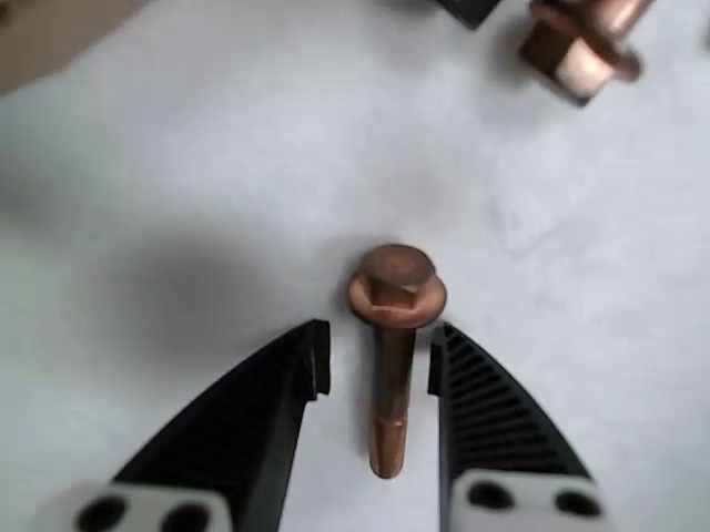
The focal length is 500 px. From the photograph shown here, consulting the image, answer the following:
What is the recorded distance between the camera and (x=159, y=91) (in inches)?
3.90

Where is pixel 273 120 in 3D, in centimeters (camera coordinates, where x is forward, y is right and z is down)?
(10.2, -1.7, -3.0)

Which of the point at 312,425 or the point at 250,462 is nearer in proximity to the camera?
the point at 250,462

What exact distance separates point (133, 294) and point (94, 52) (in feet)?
0.180

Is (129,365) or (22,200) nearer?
(22,200)

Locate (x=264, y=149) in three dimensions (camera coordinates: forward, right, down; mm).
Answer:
(105, -19, -25)

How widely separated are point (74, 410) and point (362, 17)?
12.6cm

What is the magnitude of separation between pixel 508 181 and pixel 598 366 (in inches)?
2.51

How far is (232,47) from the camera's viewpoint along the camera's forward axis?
95 mm

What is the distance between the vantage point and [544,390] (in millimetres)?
143

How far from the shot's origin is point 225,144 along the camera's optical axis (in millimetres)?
105

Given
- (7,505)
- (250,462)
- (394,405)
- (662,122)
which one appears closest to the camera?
(250,462)

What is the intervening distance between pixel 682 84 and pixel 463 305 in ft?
0.218

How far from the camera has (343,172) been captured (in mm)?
108

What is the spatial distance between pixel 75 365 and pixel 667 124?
0.153 metres

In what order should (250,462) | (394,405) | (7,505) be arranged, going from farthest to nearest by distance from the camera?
(7,505) → (394,405) → (250,462)

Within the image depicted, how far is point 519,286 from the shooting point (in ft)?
0.409

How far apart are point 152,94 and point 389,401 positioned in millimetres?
90

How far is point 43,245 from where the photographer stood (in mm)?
115

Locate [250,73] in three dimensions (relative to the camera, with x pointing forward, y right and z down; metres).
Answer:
(0.098, -0.020, -0.037)

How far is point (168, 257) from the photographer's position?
0.386 ft

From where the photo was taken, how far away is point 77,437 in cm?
14.5

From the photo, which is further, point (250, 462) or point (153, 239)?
point (153, 239)
